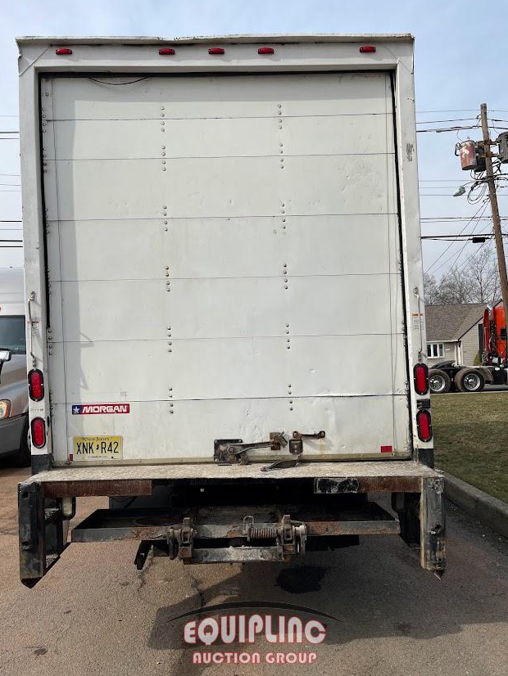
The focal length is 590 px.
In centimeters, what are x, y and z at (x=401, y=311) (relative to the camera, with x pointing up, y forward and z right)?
(18, 391, 99)

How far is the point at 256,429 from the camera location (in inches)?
152

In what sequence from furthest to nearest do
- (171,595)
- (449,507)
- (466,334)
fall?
(466,334), (449,507), (171,595)

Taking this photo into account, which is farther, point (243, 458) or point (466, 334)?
point (466, 334)

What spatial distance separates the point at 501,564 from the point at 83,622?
337 centimetres

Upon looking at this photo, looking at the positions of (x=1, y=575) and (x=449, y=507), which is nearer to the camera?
(x=1, y=575)

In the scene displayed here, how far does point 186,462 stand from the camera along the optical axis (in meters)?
3.86

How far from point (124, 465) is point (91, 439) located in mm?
272

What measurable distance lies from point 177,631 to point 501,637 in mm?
2058

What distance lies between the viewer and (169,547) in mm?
3480

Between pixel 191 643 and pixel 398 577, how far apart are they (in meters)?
1.84

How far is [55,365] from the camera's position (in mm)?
3836

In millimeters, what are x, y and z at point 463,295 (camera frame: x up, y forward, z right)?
(4826, 65883, 23565)

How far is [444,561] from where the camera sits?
3481mm

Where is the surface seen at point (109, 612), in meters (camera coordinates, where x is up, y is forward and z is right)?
(-1.95, 4.14, -1.02)

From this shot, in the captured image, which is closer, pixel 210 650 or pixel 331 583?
pixel 210 650

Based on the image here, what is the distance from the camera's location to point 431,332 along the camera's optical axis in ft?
146

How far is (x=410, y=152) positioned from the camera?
388 cm

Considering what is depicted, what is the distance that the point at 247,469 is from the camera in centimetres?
367

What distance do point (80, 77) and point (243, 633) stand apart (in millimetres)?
3850

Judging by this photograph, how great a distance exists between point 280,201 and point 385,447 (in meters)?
1.78

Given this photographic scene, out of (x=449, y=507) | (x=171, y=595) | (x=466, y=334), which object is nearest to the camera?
(x=171, y=595)

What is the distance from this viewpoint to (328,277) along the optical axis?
154 inches
